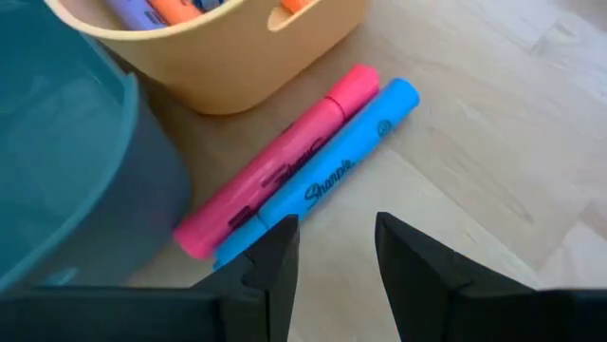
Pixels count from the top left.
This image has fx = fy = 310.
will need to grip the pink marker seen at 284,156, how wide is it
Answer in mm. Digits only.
17
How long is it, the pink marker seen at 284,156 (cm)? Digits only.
12
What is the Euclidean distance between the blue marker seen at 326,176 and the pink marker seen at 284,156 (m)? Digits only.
0.02
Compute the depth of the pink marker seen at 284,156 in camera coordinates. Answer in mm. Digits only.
145
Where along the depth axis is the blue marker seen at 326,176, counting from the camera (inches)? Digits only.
5
